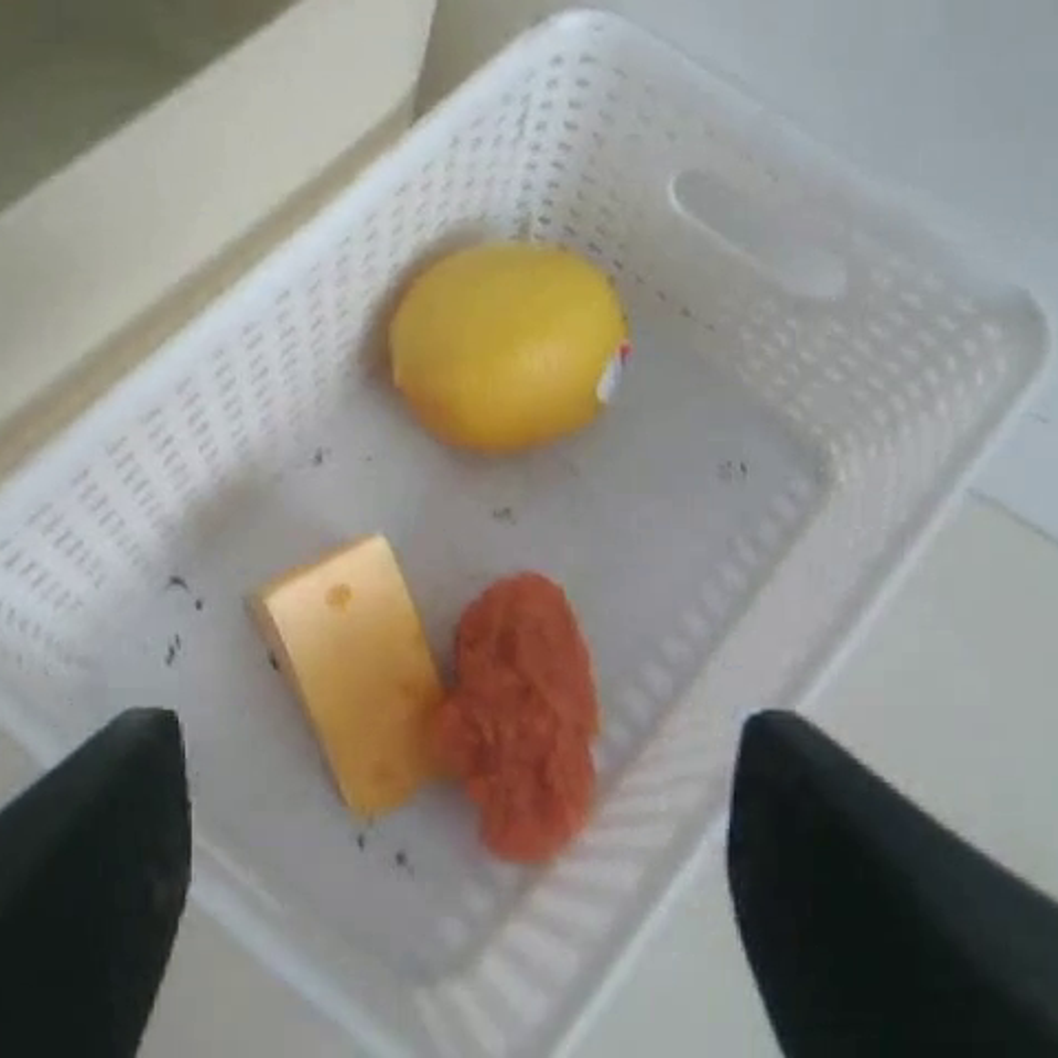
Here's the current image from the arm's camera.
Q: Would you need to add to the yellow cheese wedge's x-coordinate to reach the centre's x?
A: yes
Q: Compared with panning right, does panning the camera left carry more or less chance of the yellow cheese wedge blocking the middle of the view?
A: more
